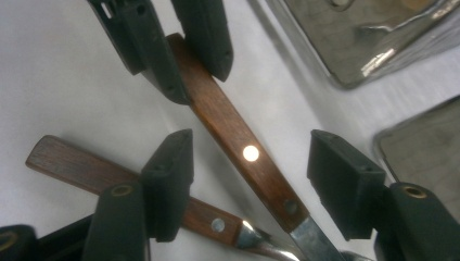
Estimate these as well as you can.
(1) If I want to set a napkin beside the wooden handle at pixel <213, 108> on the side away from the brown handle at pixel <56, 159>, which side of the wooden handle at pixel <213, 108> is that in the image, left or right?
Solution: Right
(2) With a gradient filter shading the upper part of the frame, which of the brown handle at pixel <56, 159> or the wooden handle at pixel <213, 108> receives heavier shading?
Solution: The wooden handle
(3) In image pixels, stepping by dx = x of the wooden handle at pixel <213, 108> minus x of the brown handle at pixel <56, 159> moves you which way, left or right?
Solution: Right
